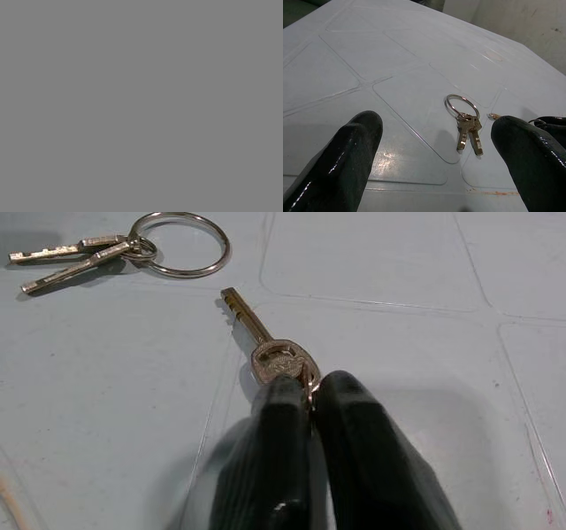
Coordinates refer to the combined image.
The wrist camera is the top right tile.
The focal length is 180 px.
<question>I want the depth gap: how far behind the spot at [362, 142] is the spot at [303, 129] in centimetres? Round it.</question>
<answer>4 cm</answer>
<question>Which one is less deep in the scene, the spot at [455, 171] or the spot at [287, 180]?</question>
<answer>the spot at [287, 180]</answer>
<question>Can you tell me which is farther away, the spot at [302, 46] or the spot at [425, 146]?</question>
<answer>the spot at [302, 46]</answer>
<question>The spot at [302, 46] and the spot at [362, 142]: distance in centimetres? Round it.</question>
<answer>17 cm</answer>
